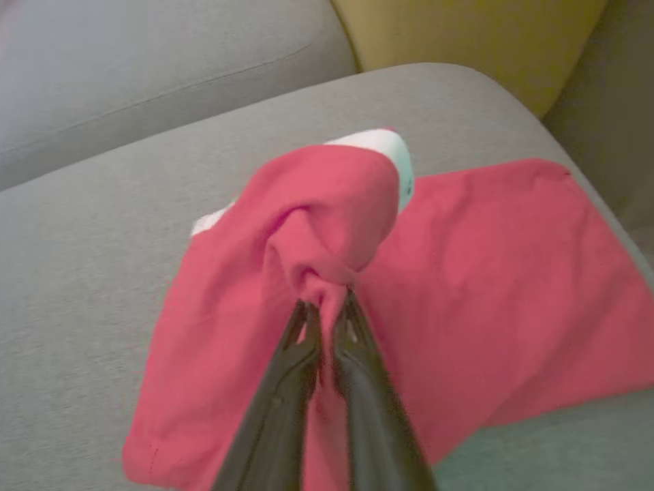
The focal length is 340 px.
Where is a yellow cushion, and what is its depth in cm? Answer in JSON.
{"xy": [514, 38], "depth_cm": 39.0}
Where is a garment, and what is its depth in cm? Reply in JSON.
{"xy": [520, 328], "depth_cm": 18.0}
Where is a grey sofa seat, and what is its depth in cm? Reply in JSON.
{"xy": [30, 277], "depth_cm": 26.4}
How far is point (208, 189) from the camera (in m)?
0.28
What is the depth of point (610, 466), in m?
0.17
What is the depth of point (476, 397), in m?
0.17
